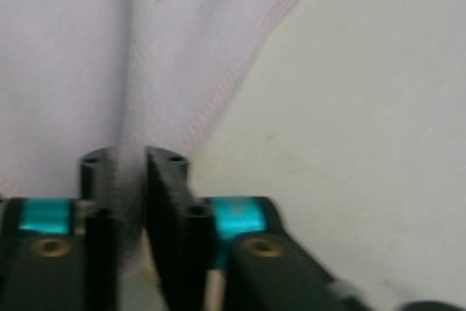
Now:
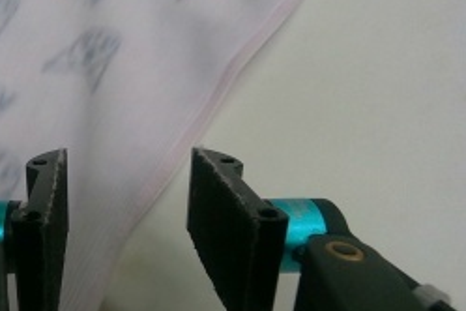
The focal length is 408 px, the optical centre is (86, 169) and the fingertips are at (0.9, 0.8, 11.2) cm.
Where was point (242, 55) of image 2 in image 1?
[282, 3]
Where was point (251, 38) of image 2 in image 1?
out of view
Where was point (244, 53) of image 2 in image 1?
[283, 2]
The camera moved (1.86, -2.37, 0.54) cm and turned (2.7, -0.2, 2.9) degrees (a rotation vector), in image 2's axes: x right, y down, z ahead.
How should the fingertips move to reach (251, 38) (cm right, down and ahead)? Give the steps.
In image 1: out of view, so can't triangulate
Depth ~ 15.5 cm
Right of the camera = (x - centre x) * depth / focal length = (251 - 86) * 15.5 / 408 = 6.3 cm
Down from the camera = (y - centre y) * depth / focal length = (38 - 169) * 15.5 / 408 = -5.0 cm
Offset = (right, down, depth) - fingertips = (6.3, -5.0, 15.5) - (0.9, 0.8, 11.2) = (5.4, -5.8, 4.3) cm
If I closed now, would that point be between the fingertips? no
